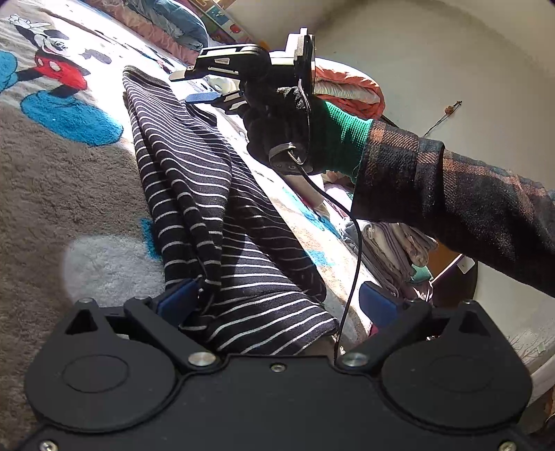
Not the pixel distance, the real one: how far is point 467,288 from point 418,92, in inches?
46.6 inches
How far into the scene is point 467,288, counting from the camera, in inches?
40.1 inches
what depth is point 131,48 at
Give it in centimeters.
48.0 centimeters
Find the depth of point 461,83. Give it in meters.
1.154 meters
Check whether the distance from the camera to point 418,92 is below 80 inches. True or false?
true
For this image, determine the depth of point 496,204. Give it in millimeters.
203 millimeters
